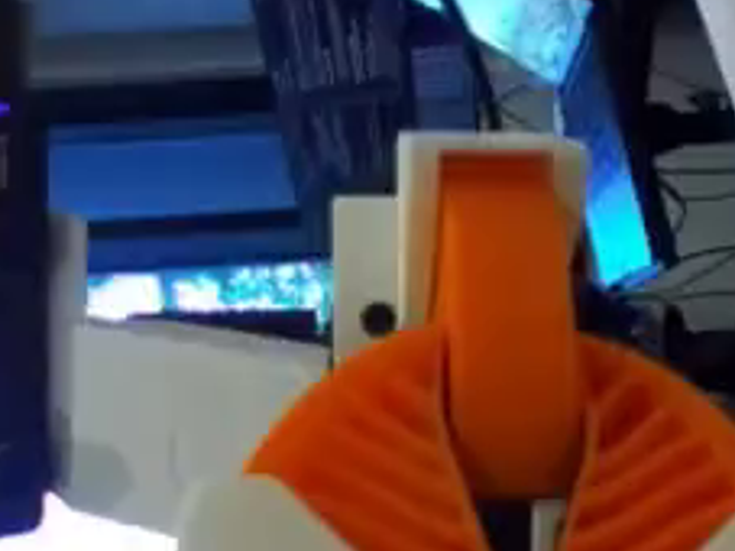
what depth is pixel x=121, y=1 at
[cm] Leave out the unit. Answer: 336.1
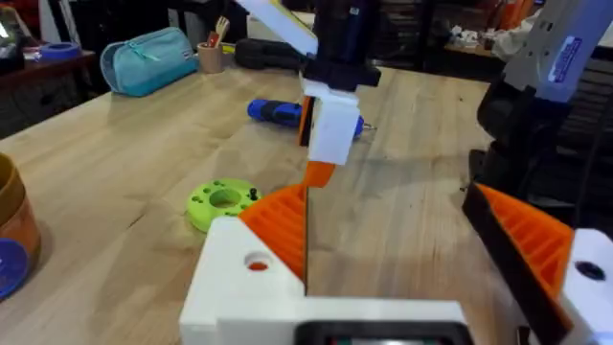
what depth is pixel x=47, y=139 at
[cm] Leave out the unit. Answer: 55.0
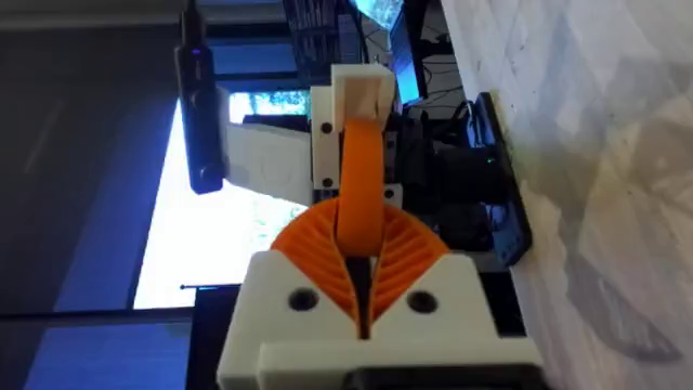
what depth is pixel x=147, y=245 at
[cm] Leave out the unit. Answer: 243.1
